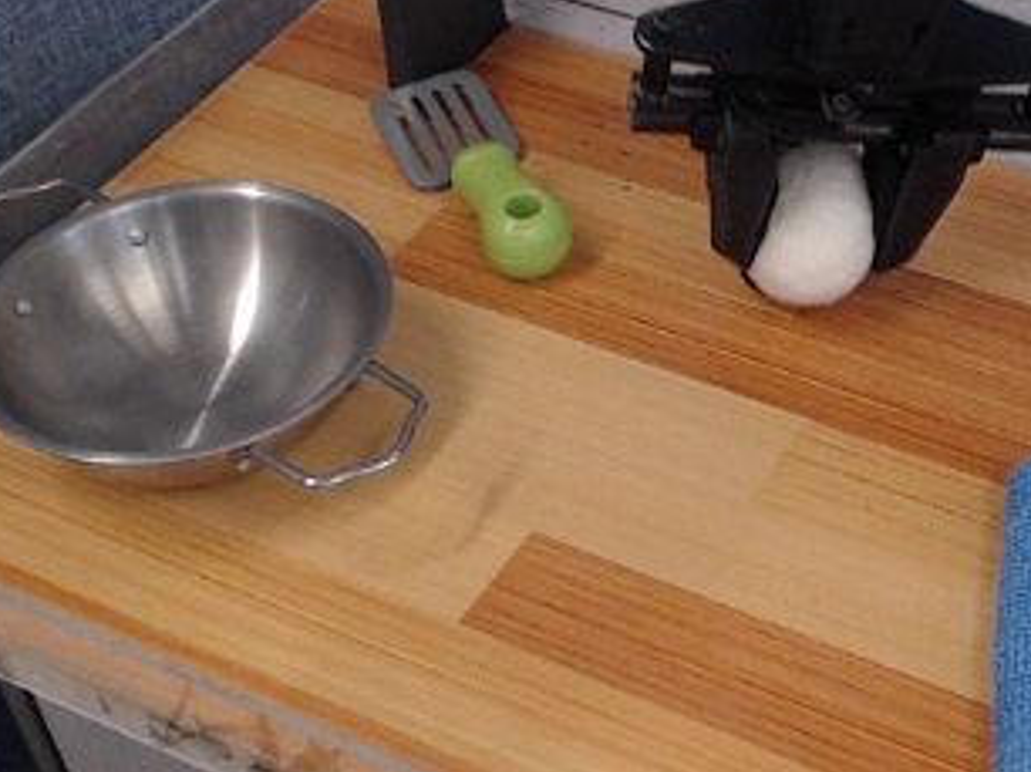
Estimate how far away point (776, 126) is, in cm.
46.3
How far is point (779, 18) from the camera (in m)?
0.457
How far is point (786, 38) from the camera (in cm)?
45.4
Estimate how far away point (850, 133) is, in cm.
47.6
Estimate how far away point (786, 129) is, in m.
0.472
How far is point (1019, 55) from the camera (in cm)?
46.5
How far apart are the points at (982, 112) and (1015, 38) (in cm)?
1.8
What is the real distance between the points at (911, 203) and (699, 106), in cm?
5.8
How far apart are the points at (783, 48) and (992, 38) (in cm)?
5.0
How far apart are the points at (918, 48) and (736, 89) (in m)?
0.042
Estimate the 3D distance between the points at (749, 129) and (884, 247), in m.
0.060
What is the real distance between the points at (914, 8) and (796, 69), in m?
0.030
